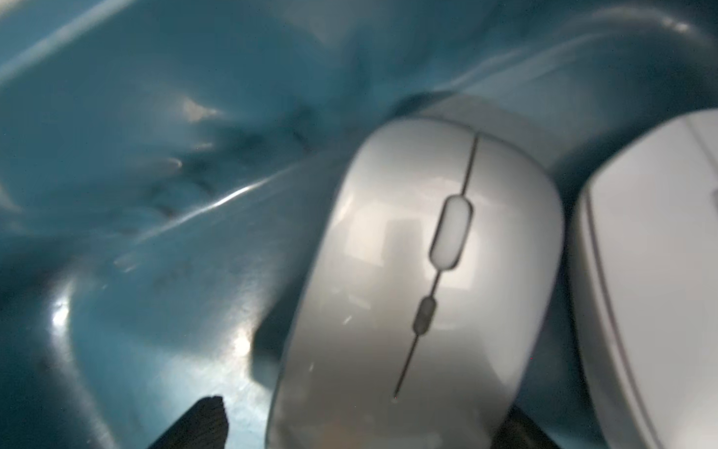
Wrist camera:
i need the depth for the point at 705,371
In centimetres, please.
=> It's about 6.7 centimetres away.
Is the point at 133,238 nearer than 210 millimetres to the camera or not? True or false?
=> true
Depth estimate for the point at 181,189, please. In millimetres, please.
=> Roughly 95 millimetres.
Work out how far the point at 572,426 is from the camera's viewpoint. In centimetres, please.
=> I'd estimate 10.1 centimetres.
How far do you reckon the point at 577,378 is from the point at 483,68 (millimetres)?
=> Estimated: 88 millimetres.
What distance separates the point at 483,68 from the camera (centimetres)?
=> 8.8 centimetres from the camera.
